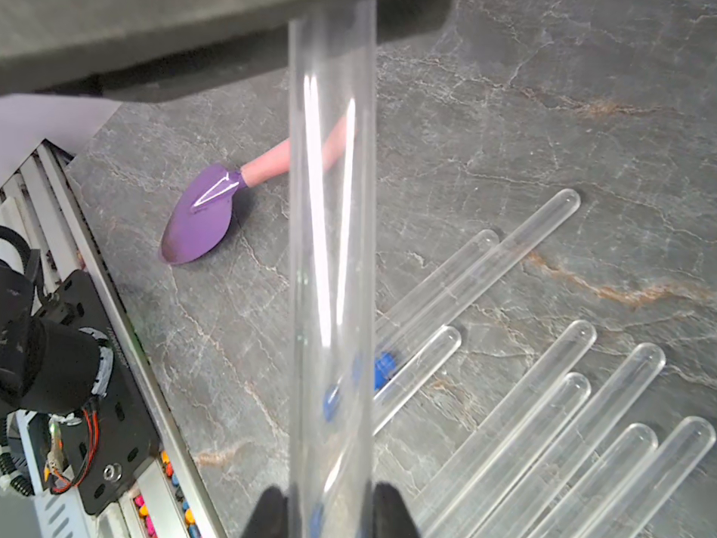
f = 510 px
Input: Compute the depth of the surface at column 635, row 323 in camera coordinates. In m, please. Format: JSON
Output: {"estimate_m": 0.274}
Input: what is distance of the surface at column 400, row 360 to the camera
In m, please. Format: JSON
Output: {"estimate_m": 0.314}
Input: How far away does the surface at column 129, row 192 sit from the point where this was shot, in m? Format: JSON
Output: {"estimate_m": 0.478}
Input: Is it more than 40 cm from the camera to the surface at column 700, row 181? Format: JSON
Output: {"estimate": false}
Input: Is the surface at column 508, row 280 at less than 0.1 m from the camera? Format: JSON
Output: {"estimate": false}
